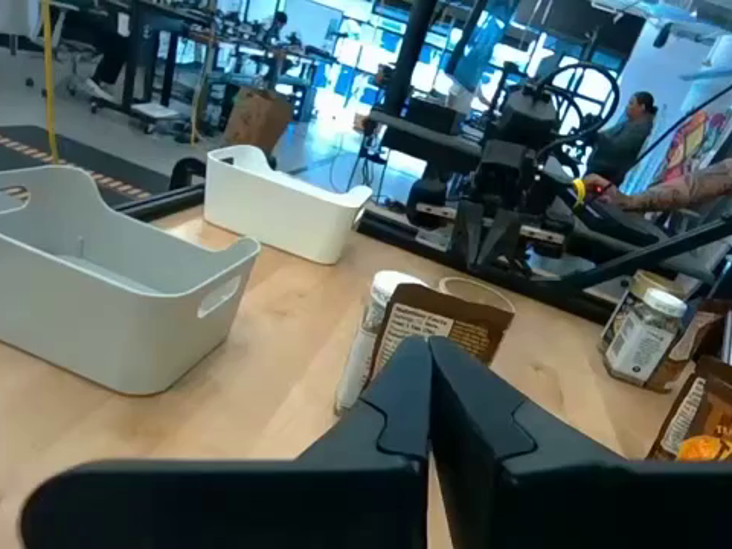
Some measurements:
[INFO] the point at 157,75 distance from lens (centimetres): 448
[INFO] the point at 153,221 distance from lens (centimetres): 57
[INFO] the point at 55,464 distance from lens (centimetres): 26
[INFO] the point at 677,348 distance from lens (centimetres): 55
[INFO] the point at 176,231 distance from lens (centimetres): 57
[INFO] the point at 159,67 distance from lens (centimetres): 442
